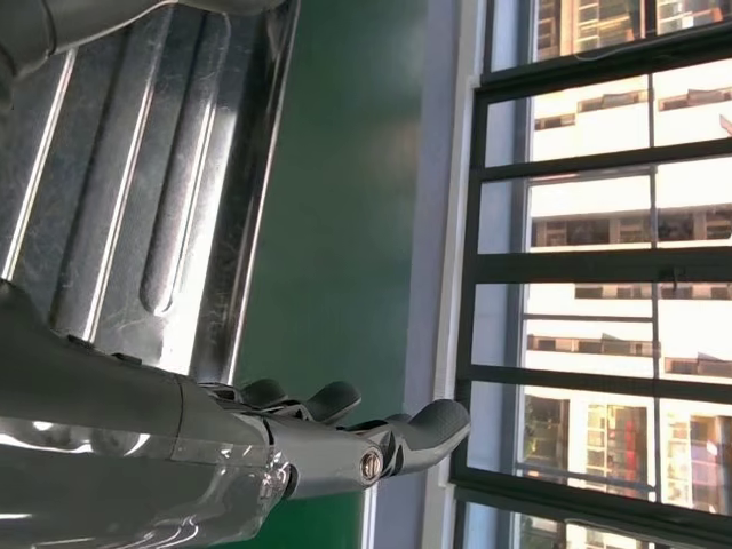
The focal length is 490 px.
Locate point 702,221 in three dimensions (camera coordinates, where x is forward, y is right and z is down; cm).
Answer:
(278.5, 182.4, -28.9)

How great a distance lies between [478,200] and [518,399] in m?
1.263

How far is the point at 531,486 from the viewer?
2793mm

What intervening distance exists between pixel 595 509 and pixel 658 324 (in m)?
1.050

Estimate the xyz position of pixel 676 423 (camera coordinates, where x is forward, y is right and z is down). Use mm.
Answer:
(2644, 1609, 777)

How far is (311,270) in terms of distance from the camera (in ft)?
1.741

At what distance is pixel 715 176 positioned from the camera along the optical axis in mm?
2806

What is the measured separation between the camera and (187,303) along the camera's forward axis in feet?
0.926

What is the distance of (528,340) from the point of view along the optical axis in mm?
3051

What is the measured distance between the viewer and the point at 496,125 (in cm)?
337.4

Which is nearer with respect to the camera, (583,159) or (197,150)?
(197,150)

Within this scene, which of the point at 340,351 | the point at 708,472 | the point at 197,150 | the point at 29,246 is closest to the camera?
the point at 29,246

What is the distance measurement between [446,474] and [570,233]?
5.313 ft

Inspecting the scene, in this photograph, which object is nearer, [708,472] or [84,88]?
[84,88]

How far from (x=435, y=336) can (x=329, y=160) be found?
2.470 meters

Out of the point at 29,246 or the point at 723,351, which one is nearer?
the point at 29,246

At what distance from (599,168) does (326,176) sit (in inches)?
116.46

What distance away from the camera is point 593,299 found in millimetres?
2933

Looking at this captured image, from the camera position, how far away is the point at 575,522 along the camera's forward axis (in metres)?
2.638

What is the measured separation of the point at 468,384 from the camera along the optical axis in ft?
10.307

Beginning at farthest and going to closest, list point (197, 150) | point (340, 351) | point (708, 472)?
point (708, 472)
point (340, 351)
point (197, 150)

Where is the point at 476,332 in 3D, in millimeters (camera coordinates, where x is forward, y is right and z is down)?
(3182, 694, 367)

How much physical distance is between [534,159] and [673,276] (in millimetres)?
1081
